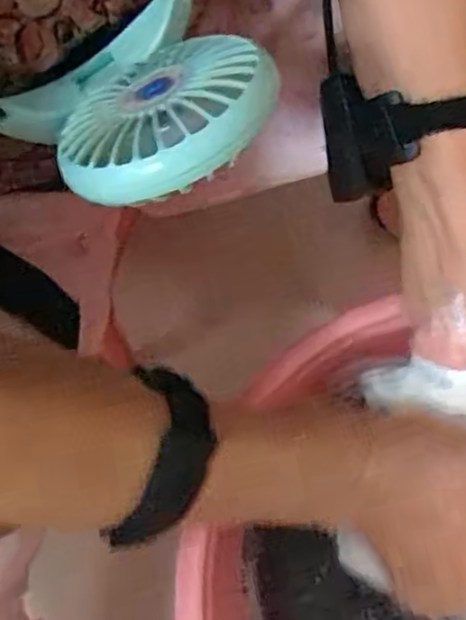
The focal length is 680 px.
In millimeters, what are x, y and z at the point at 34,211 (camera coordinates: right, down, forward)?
(-107, -54, 367)

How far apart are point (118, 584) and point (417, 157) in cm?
50.9

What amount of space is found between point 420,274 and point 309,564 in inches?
9.16

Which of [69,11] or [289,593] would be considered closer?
[69,11]

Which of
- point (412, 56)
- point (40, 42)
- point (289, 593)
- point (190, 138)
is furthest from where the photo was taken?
point (289, 593)

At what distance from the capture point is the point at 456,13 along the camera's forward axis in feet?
0.99

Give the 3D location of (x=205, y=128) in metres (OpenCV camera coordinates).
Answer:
(-0.008, -0.056, 0.206)

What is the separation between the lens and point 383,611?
461 millimetres

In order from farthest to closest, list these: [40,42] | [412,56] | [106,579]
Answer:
[106,579] > [412,56] > [40,42]

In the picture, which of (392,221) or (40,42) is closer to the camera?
(40,42)

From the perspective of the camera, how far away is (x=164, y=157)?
0.21 m

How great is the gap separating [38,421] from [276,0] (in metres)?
0.27

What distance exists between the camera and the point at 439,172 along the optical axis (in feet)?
1.04

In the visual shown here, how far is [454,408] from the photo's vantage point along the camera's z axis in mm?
327

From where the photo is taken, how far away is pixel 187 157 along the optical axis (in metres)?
0.21

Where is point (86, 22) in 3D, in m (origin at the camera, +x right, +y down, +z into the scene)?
(-0.057, -0.113, 0.260)

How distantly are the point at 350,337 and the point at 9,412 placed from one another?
0.20m

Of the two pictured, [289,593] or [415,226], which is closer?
[415,226]

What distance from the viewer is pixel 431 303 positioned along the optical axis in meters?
0.33

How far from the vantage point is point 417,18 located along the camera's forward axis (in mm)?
302

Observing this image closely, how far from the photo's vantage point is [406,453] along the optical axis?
0.31 m

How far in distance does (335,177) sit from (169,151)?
20.4 cm

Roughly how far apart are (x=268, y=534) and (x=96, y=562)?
0.25 metres
